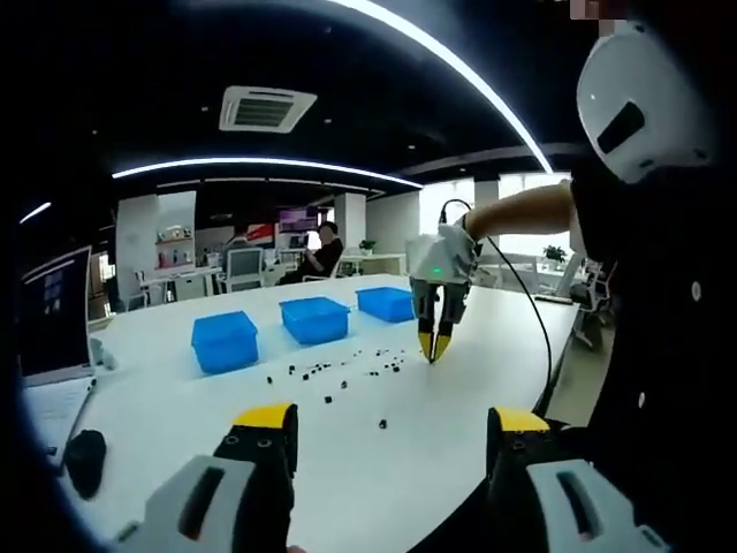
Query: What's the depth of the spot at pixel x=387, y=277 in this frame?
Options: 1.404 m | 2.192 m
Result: 1.404 m
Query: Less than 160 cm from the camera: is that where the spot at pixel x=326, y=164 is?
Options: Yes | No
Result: No
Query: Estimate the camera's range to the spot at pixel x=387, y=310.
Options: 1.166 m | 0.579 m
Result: 0.579 m
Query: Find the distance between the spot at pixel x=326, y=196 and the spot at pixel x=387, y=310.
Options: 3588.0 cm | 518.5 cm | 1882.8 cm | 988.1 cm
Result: 518.5 cm
